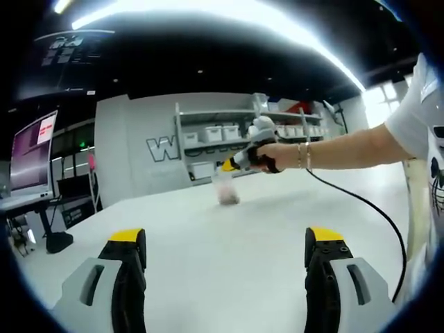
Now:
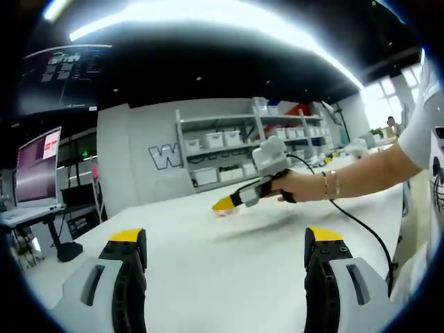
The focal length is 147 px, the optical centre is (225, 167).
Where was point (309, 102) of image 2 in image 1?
[309, 101]
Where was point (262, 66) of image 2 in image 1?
[265, 63]
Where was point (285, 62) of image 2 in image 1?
[288, 60]
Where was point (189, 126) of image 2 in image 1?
[188, 119]
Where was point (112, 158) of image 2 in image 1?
[109, 149]
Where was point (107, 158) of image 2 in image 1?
[104, 149]
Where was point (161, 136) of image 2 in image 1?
[160, 128]
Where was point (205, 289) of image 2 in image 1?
[204, 289]
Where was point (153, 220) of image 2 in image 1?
[150, 211]
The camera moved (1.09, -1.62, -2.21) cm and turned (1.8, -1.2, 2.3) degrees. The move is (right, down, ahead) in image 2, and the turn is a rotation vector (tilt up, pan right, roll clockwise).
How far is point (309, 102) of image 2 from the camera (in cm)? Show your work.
Same point in image 1: (309, 101)
Lens distortion: too large to triangulate
Depth ≈ 444.8 cm
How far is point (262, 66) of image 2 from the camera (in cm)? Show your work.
Same point in image 1: (265, 63)
Lens distortion: too large to triangulate
Depth ≈ 263.9 cm
